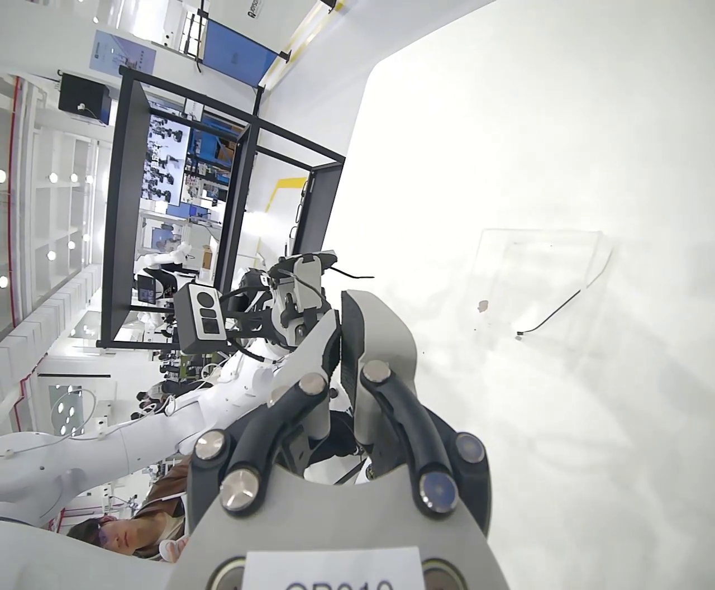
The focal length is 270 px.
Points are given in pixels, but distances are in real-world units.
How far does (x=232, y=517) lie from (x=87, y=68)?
3812mm

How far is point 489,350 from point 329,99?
2366 millimetres

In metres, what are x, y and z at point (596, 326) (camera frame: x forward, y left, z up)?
(0.203, -0.193, -0.031)

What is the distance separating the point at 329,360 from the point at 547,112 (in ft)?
1.048

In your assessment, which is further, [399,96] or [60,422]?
[60,422]

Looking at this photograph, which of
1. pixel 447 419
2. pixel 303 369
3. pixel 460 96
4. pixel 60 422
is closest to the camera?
pixel 303 369

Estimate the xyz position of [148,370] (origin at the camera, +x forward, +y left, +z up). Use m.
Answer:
(3.357, 2.589, -1.074)

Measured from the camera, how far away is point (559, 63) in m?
0.241

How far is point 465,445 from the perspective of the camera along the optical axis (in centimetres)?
6.7

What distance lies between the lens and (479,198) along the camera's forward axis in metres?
0.305

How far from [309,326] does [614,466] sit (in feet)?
0.854

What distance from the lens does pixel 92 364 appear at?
3.106 metres

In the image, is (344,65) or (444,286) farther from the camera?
(344,65)

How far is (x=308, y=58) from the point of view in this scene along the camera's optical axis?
261.7cm

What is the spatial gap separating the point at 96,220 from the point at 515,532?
5.147 m

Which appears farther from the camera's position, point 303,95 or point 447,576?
point 303,95

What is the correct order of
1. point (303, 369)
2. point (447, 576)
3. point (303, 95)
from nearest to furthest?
1. point (447, 576)
2. point (303, 369)
3. point (303, 95)

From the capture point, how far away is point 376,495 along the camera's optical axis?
0.057 meters

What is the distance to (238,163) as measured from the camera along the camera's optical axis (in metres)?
1.019

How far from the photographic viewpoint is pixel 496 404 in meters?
0.263

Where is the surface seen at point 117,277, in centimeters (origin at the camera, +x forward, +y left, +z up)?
(73.9, 66.1, 2.4)

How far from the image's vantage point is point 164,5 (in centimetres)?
322.7

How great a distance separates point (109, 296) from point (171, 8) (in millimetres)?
4866
